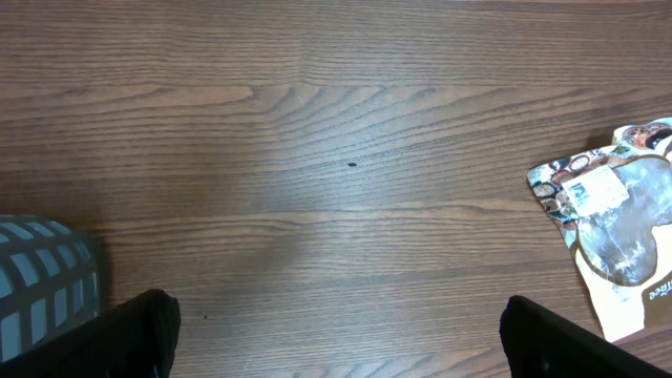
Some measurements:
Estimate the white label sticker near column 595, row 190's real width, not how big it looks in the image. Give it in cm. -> 5.2 cm, roughly.
